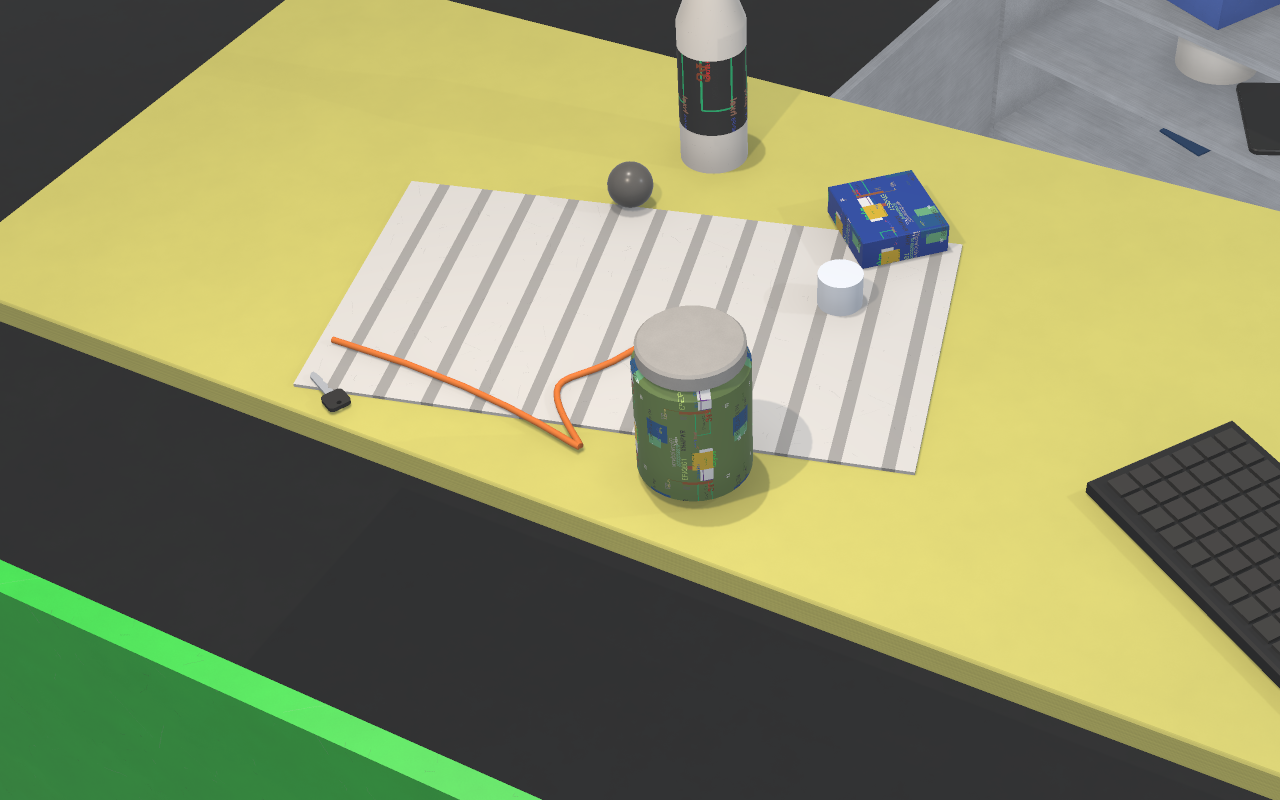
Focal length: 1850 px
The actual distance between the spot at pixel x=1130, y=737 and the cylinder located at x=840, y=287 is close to forty-four centimetres.
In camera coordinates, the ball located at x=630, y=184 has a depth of one hundred fifty-seven centimetres.
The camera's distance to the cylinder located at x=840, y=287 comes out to one hundred forty-six centimetres.
